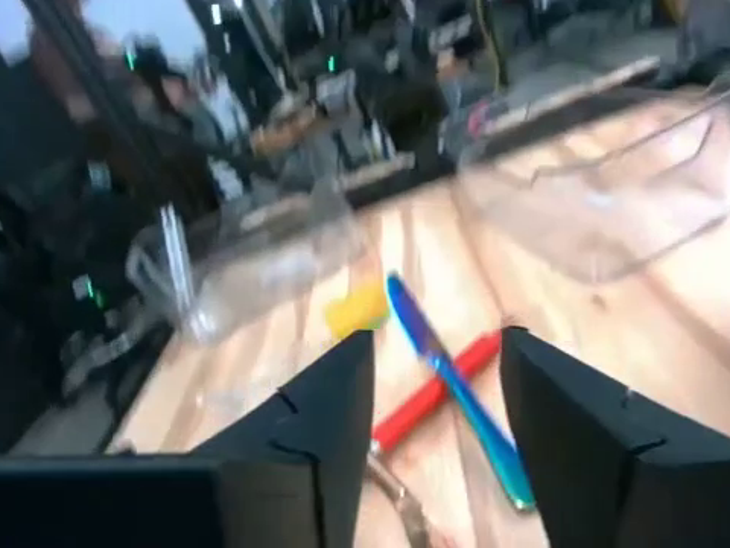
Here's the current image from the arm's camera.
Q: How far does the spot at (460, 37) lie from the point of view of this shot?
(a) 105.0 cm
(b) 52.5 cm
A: (b)
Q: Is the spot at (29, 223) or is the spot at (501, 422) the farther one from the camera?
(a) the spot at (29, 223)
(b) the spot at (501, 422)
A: (a)
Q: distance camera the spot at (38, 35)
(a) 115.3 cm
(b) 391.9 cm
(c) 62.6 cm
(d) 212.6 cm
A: (c)
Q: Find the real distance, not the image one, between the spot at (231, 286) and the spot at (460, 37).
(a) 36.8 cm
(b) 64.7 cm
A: (a)
